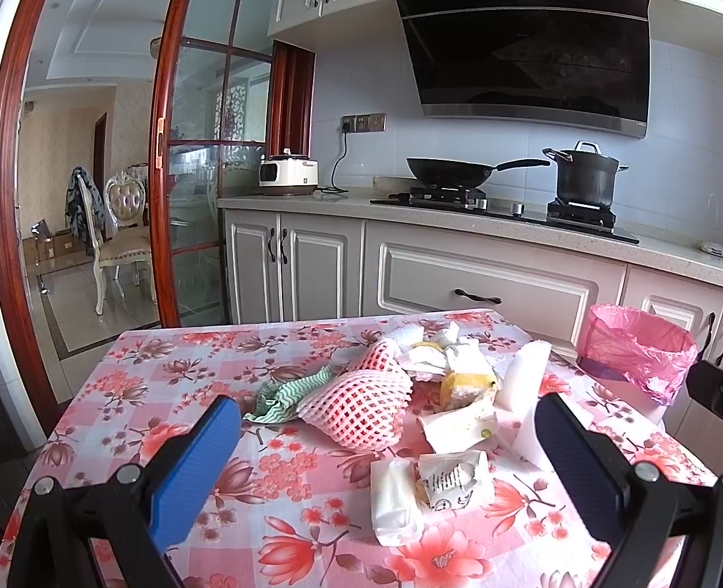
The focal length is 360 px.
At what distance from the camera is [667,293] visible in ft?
1.948

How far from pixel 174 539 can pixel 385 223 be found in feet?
3.225

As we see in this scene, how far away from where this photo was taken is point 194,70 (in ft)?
4.185

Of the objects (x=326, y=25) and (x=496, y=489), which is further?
(x=326, y=25)

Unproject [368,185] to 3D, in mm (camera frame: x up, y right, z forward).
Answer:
(519, 30, 1653)

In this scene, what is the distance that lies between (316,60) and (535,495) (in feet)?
6.842

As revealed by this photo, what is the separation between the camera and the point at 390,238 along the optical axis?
1009 millimetres

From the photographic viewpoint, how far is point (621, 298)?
0.670 m

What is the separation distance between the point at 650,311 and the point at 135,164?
547.7 cm

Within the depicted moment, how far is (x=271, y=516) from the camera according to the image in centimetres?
26.7

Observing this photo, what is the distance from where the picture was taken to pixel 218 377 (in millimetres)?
481

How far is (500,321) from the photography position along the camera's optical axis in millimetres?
711

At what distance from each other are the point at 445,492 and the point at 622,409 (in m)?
0.337

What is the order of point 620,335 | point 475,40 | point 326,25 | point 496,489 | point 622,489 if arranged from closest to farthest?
point 622,489 < point 496,489 < point 620,335 < point 475,40 < point 326,25

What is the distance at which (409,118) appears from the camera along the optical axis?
4.766 ft

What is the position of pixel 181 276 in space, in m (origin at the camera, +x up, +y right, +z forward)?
(0.087, -0.861, 1.549)

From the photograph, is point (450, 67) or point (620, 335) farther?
point (450, 67)

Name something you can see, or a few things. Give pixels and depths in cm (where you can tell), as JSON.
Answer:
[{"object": "floral tablecloth", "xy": [286, 570], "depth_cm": 21.3}, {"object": "lidded pot", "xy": [586, 175], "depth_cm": 81.9}, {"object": "kitchen counter", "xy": [504, 226], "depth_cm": 78.4}, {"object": "wok", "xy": [448, 169], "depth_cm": 105.1}, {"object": "small cooker", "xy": [289, 172], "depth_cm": 149.4}, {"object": "glass sliding door", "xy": [199, 150]}]
